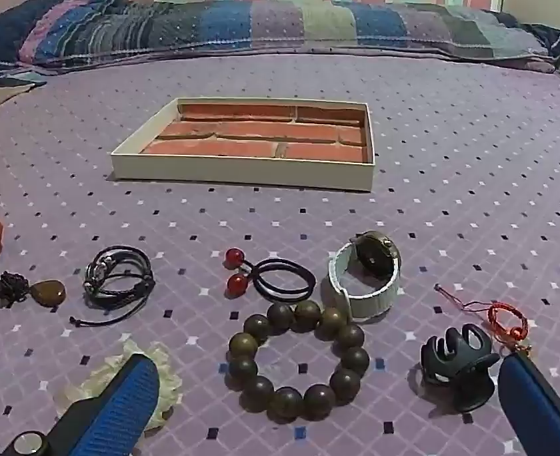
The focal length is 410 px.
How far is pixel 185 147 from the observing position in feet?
1.900

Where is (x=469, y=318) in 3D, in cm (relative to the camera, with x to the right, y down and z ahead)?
(14.7, 7.0, 29.3)

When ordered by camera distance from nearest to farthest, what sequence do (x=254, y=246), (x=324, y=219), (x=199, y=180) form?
(x=254, y=246) → (x=324, y=219) → (x=199, y=180)

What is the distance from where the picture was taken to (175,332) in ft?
0.960

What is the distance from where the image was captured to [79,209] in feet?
1.455

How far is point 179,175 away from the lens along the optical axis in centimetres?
49.2

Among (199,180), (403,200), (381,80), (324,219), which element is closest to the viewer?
(324,219)

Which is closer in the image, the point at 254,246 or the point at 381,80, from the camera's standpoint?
the point at 254,246

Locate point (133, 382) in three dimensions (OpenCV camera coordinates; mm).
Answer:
(-39, 40, 98)

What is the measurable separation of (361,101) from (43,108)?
717 millimetres

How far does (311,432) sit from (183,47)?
1.199m

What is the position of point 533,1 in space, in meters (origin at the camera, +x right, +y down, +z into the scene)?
(1.026, -0.974, 1.296)

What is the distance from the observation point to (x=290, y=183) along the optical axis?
47.8cm

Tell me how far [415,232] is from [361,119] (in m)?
0.318

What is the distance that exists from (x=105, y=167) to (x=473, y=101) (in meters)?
0.738

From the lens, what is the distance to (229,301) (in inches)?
12.57

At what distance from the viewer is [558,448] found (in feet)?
0.210

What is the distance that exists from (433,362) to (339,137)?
429 mm

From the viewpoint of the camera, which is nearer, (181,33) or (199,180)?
(199,180)

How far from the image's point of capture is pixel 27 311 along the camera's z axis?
30.5 cm

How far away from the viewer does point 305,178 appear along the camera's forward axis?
47.1 centimetres

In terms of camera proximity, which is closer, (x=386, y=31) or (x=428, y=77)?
(x=428, y=77)

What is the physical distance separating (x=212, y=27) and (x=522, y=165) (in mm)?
999
